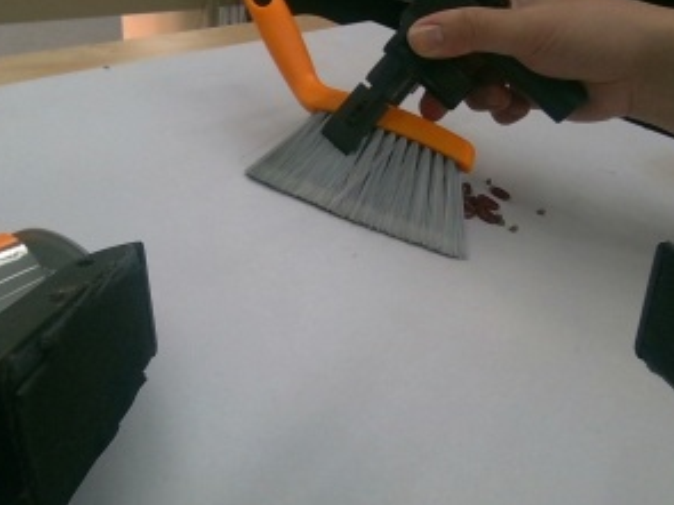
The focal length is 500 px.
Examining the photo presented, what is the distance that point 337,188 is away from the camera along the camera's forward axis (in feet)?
1.018

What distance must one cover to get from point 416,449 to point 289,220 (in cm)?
15.0

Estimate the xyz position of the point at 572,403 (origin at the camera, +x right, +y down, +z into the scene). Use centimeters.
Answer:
(10.6, 6.8, 22.2)

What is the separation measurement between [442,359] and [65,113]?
302 mm

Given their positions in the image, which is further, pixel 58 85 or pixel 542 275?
pixel 58 85

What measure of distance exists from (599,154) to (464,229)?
0.233 m

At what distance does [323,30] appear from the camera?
2.017 ft

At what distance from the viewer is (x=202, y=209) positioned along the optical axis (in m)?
0.286

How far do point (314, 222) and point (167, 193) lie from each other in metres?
0.087

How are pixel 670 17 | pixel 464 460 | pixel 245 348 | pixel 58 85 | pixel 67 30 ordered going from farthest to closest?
pixel 67 30
pixel 58 85
pixel 670 17
pixel 245 348
pixel 464 460

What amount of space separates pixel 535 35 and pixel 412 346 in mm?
173

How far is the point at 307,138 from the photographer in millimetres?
324

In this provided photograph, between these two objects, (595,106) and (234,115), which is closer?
(595,106)

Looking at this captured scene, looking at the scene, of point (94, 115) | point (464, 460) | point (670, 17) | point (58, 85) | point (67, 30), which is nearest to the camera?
point (464, 460)

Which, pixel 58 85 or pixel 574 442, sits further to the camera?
pixel 58 85

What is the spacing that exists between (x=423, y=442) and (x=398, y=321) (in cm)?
6.5

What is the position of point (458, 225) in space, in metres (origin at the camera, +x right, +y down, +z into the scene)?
(0.076, -0.017, 0.311)

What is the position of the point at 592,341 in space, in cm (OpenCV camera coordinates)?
(13.3, 4.6, 25.5)

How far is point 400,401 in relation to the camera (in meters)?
0.207

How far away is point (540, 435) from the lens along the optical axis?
205mm

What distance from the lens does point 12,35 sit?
138.9 centimetres

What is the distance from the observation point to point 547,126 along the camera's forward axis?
49.5cm

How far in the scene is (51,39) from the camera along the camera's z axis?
147.8 centimetres
